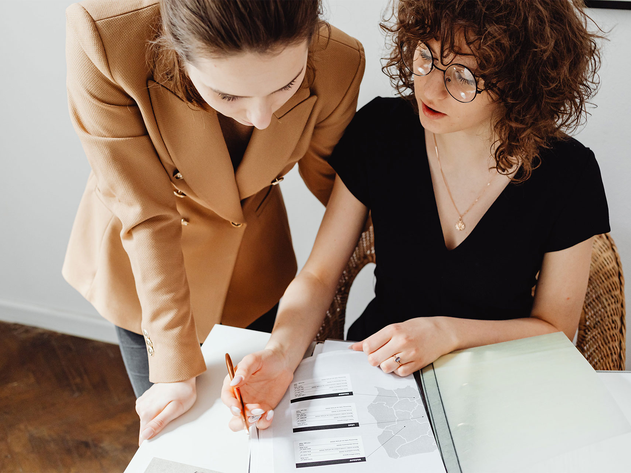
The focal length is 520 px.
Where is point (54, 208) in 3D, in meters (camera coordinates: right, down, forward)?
(-1.08, -0.12, 2.13)

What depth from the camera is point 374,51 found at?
1455mm

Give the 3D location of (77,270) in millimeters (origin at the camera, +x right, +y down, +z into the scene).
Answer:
(-625, 89, 1345)

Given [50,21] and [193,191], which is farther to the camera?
[50,21]

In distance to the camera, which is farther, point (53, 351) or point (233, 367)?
point (53, 351)

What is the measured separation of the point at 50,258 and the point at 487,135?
76.5 inches

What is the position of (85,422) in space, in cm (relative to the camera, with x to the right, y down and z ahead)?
(-89, 72, 198)

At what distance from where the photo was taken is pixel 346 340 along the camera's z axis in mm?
1071

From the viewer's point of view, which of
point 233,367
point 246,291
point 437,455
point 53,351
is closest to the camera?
point 437,455

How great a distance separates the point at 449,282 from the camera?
1178mm

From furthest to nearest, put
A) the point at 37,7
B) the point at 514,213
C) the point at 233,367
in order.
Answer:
the point at 37,7, the point at 514,213, the point at 233,367

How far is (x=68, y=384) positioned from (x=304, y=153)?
1596mm

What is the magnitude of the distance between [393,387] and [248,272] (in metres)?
0.59

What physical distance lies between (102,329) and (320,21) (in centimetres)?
194

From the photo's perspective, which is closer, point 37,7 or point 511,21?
point 511,21

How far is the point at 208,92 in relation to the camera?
0.81 m

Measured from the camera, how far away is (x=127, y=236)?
1039 mm

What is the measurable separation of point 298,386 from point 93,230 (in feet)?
2.35

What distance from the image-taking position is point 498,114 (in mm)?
1040

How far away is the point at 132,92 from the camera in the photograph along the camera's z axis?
3.00 ft

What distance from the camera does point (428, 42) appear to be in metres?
0.98

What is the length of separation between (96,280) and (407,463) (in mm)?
897

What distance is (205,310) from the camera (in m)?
1.36
